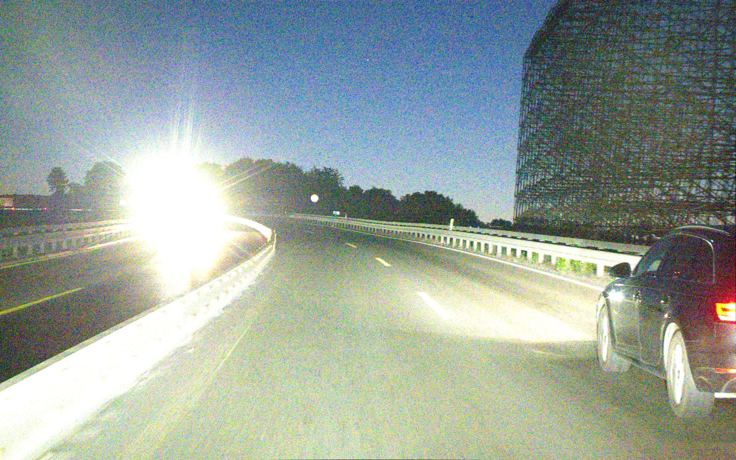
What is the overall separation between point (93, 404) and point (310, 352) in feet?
15.8

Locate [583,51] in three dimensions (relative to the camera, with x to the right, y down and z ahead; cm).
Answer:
(1317, -1045, 7946)

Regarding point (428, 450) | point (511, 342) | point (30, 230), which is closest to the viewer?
point (428, 450)

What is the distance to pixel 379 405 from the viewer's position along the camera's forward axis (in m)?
10.2

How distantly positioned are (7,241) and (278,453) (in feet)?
89.6

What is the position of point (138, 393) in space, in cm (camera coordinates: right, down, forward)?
(-187, 138, 1084)

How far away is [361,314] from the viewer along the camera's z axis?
62.3 ft

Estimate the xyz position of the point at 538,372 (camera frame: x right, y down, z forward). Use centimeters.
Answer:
(167, 140, 1264)

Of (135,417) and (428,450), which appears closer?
(428,450)

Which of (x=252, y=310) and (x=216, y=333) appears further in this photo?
(x=252, y=310)

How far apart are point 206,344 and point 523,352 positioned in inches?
140

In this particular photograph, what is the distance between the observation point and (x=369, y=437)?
28.9ft

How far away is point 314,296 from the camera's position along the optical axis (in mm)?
22668

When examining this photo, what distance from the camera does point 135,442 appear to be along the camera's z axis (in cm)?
867

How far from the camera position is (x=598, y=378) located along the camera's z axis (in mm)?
12073

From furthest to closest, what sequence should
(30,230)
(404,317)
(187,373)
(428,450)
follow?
(30,230) > (404,317) > (187,373) > (428,450)

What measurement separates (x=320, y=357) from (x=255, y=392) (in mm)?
2612

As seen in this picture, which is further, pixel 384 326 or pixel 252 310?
pixel 252 310

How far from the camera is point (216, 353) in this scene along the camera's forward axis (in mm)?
13926

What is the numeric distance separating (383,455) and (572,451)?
123 cm

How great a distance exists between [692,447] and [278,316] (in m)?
10.6

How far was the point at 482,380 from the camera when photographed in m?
11.8

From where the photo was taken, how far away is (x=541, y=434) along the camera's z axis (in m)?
9.00
